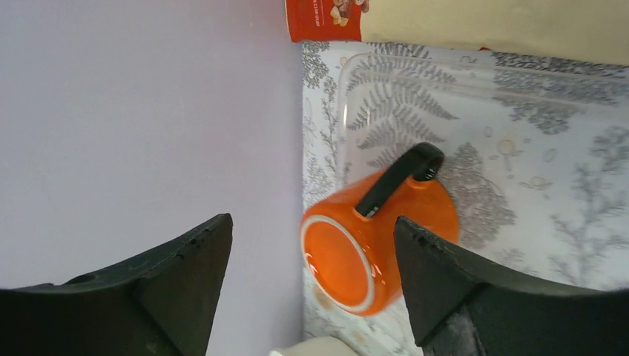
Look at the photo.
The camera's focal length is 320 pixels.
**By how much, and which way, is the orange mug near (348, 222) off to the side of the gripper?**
2.1 centimeters to the right

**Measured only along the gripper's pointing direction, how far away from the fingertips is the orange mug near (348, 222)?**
2.1 centimeters

